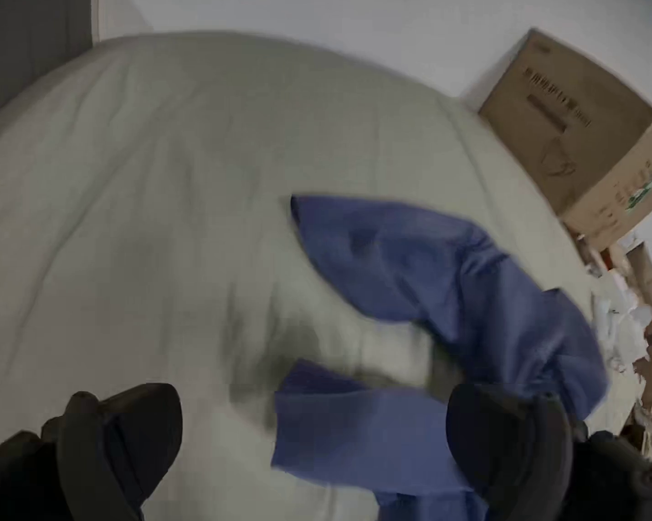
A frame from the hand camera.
How distant is the point at (315, 359) from the point at (299, 277)?
(A) 0.060 m
(B) 0.029 m
(C) 0.124 m
Answer: A
How distant is the point at (481, 118) from the point at (359, 58)?
(A) 0.272 m
(B) 0.535 m
Answer: B
How distant is the point at (164, 337) from the point at (316, 332)?
(A) 0.097 m
(B) 0.238 m
(C) 0.152 m
Answer: A
What distance is the point at (481, 118) from the camera at?
(A) 0.826 m
(B) 0.387 m
Answer: A
In this picture, how far from the camera is the point at (315, 359)?
(A) 0.236 m
(B) 0.155 m
Answer: B
Tell me the distance from the viewpoint to the point at (164, 337).
(A) 0.132 m
(B) 0.080 m
Answer: A
I'd like to know which is nearer the camera: the point at (359, 58) or the point at (316, 332).
(A) the point at (359, 58)
(B) the point at (316, 332)
Answer: B
Estimate the camera's range to the point at (377, 245).
(A) 0.207 m
(B) 0.387 m
Answer: A
